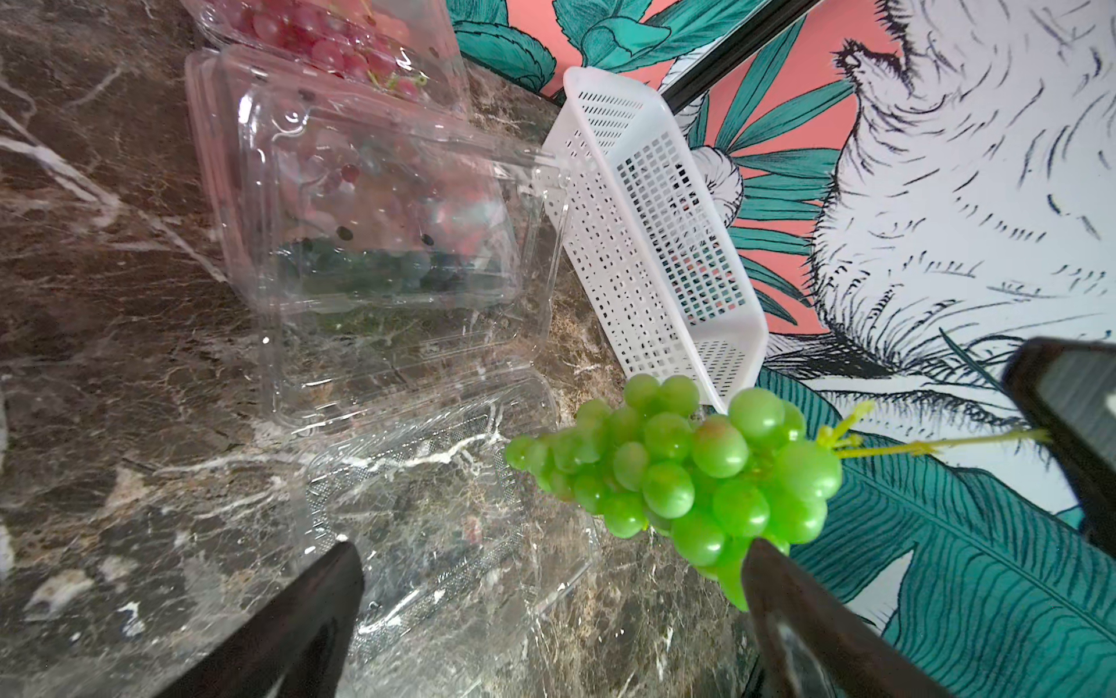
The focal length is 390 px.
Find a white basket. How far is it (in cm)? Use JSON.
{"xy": [629, 146], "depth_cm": 54.9}
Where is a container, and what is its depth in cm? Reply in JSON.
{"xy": [401, 384], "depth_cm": 26.6}
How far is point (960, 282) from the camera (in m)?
0.451
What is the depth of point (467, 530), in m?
0.268
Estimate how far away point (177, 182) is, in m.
0.213
